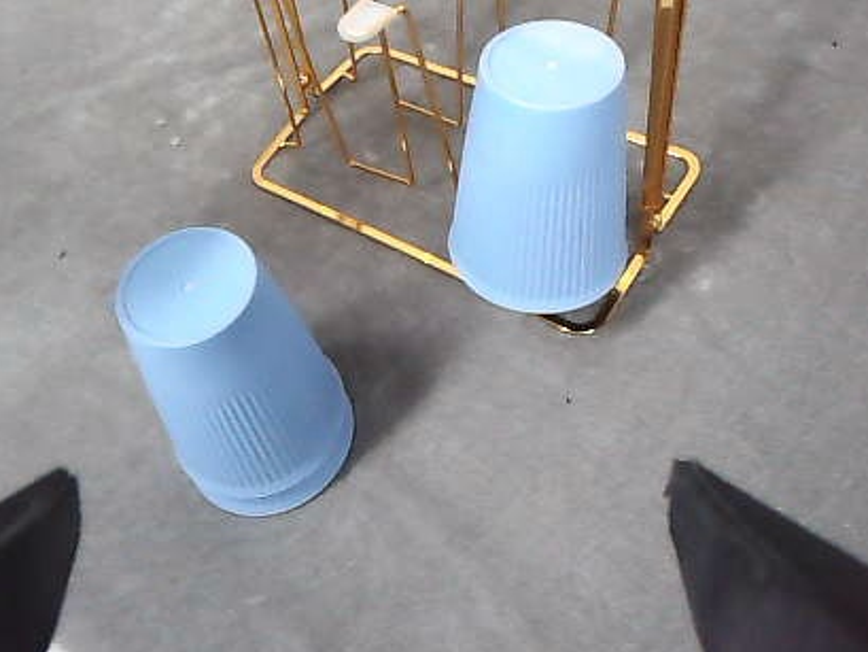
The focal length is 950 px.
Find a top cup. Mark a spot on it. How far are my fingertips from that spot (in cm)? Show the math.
Where the fingertips would meet: pixel (381, 496), depth ≈ 12.3 cm
Top cup: pixel (537, 166), depth ≈ 37.6 cm
Ahead = object depth - fingertip depth = 37.6 - 12.3 = 25.3 cm
Right of the fingertips ≈ 6.4 cm
Down from the fingertips ≈ -6.9 cm
Straight-line distance = √(ahead² + right² + down²) = √(25.3² + 6.4² + (-6.9)²) = 27.0 cm
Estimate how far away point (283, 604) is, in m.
0.413
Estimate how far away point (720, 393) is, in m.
0.433
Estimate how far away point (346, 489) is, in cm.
43.9
